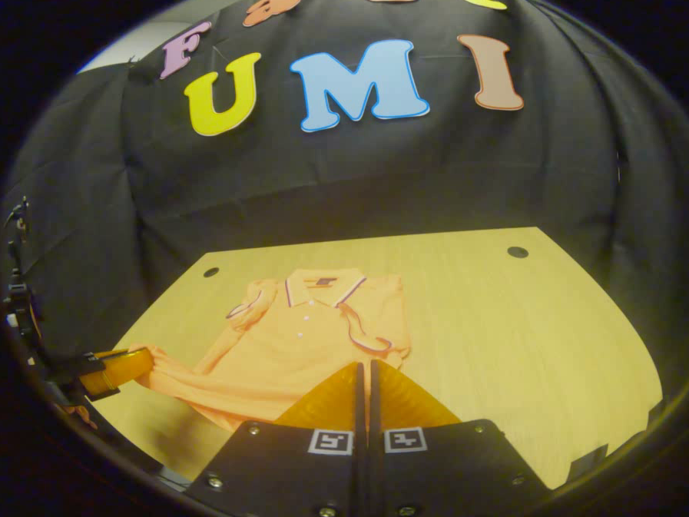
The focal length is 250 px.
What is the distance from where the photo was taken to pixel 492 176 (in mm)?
532

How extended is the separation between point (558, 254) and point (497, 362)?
38.6 centimetres

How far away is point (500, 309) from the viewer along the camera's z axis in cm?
34.8

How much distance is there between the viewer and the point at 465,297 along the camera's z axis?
397 mm

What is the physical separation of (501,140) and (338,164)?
448 mm

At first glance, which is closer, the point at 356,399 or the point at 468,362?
the point at 356,399

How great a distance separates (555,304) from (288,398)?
47.0 centimetres

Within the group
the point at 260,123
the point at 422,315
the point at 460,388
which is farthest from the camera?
the point at 260,123

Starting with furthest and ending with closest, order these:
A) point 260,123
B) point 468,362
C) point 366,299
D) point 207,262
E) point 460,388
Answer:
1. point 207,262
2. point 260,123
3. point 366,299
4. point 468,362
5. point 460,388

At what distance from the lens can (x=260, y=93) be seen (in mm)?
518

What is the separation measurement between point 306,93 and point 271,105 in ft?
0.353

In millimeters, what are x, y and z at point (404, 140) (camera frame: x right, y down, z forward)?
(145, -341, 543)

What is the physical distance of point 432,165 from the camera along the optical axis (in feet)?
1.842

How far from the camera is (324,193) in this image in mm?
652

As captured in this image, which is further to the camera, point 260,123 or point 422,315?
point 260,123

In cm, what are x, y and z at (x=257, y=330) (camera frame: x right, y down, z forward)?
(-15.9, 14.7, 40.8)

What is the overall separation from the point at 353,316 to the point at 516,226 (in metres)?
0.558

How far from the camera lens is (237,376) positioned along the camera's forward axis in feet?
1.034

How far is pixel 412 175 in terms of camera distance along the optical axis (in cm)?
58.7

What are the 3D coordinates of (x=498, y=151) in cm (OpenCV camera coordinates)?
(39.6, -32.1, 49.1)

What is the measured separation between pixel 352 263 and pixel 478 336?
332mm

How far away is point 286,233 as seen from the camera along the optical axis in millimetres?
734

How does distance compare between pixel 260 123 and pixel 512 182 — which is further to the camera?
pixel 260 123
